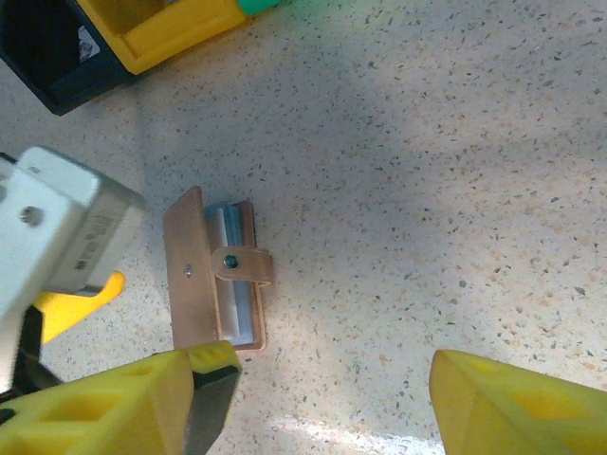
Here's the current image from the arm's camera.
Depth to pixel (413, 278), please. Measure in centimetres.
20.6 centimetres

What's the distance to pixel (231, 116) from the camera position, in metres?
0.287 metres

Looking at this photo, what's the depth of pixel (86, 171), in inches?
4.6 inches

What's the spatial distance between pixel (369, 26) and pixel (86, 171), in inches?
7.8 inches

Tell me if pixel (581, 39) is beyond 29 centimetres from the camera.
Nope

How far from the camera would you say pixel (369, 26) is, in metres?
0.237 metres

